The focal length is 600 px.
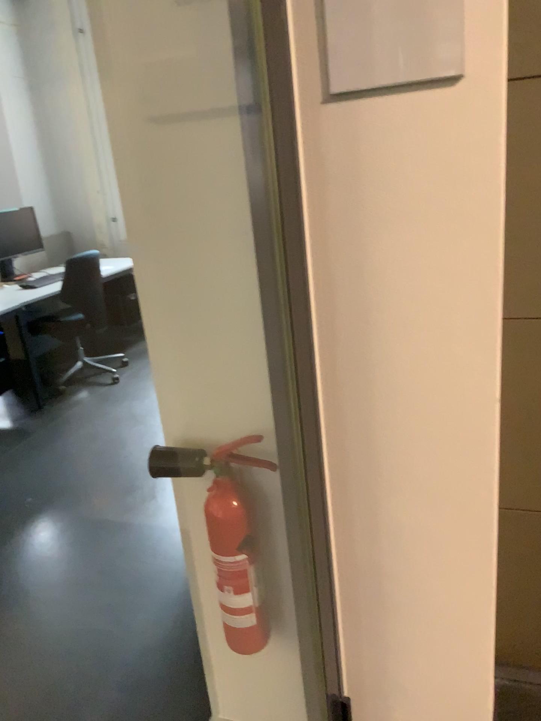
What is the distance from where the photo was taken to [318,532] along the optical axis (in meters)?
1.30

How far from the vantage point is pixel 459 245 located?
1017 mm

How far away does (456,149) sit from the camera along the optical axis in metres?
0.97

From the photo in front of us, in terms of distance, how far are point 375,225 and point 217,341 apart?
1.29ft

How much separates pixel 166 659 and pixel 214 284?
1338mm

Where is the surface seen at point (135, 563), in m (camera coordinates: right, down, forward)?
(-0.53, 0.84, 2.40)

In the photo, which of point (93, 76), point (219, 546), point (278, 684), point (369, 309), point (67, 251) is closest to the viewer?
point (369, 309)

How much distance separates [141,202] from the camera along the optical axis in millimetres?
1187

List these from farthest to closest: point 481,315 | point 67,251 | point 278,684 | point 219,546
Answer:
point 67,251
point 278,684
point 219,546
point 481,315

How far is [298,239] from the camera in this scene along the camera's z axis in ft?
3.54

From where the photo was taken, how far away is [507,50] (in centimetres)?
140

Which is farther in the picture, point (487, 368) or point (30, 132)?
point (30, 132)

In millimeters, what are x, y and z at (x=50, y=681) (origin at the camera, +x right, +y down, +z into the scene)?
(-684, 1031, 1887)

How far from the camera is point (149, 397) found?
2.43m

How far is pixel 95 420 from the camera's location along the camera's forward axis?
8.36ft

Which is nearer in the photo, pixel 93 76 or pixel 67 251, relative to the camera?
pixel 93 76

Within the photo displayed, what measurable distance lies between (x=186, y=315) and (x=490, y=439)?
64cm

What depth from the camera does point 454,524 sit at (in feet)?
3.94

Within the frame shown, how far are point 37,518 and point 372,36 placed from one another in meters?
2.53

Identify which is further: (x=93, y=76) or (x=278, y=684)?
(x=93, y=76)

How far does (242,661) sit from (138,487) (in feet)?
4.25

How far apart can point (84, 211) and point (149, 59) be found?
1233 mm

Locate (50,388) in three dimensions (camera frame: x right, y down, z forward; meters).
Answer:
(-0.93, 0.15, 2.56)
